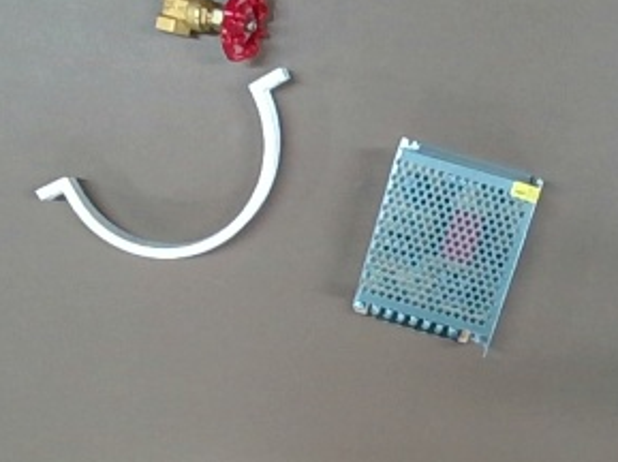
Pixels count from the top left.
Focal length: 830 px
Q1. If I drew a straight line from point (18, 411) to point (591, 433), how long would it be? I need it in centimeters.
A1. 44.5

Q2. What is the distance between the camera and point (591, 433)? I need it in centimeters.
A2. 61.2

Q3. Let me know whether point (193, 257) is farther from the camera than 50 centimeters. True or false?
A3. True

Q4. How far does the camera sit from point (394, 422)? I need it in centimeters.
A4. 62.5

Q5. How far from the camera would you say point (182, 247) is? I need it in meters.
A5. 0.598

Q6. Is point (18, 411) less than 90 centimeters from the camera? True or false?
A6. True

